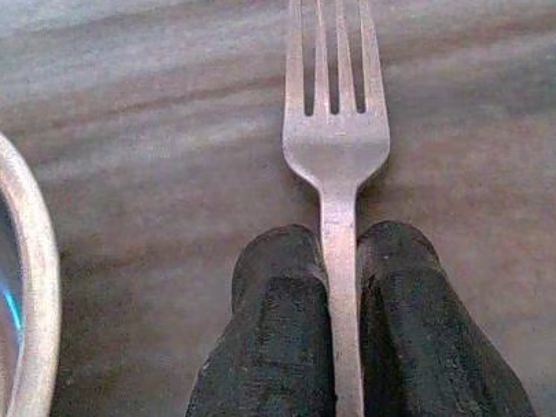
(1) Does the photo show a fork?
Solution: Yes
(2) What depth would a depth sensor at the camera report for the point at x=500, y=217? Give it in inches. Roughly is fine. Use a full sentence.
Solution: The distance between the lens and the point at x=500, y=217 is 4 inches.
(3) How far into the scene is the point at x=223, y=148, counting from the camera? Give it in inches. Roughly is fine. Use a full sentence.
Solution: Looking through the camera, the point at x=223, y=148 is about 5 inches away.
